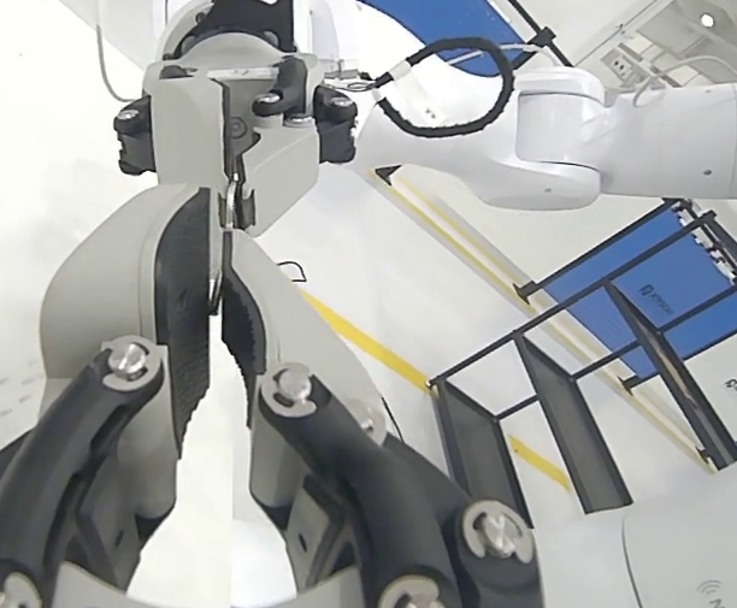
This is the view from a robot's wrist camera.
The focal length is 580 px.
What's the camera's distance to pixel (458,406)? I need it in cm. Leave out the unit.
247.7
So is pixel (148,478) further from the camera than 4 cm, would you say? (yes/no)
yes
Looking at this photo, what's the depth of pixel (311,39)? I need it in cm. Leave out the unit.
28.9
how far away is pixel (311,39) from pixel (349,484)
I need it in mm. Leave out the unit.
263
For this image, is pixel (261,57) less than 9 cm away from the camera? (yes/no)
no
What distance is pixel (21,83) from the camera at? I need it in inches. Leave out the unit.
16.8
